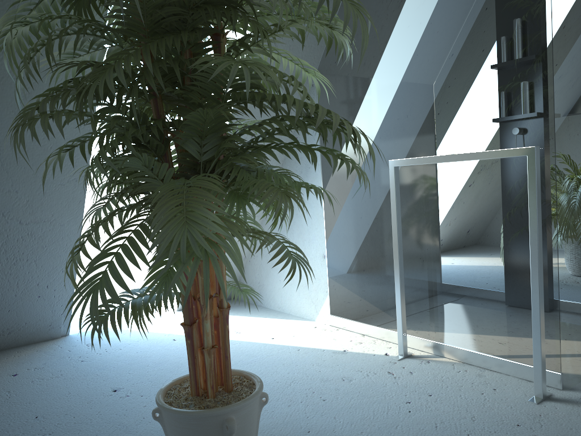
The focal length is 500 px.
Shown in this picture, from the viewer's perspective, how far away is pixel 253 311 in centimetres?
315

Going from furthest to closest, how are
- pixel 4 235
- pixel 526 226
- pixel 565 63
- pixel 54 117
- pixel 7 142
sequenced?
1. pixel 565 63
2. pixel 4 235
3. pixel 7 142
4. pixel 526 226
5. pixel 54 117

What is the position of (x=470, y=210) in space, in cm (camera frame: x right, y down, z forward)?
(72, -3, 201)

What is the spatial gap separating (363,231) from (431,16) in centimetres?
101

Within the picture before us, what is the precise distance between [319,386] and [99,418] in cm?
81

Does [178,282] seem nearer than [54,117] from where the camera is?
No

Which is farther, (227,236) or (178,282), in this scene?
(178,282)

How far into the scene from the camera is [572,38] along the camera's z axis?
258 centimetres

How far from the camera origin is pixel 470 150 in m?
1.98

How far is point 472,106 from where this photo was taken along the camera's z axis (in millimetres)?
1956

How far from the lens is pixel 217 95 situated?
1.20 m

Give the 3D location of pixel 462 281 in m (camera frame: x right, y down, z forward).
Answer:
(0.71, 0.26, 2.07)

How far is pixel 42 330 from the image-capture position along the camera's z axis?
275 centimetres

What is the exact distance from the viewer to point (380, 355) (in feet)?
7.38

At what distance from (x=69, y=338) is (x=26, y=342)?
0.22 meters

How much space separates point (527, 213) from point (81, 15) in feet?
5.21

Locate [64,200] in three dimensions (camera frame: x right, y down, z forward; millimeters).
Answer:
(-1044, -80, 2324)

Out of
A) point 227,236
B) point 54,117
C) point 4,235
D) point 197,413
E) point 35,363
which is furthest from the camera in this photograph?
point 35,363

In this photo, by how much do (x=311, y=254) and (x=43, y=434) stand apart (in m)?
1.56

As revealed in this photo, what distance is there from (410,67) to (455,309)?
3.44 ft

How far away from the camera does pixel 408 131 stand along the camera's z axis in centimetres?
221

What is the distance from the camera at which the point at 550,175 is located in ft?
5.73

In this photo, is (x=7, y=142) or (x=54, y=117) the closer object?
(x=54, y=117)
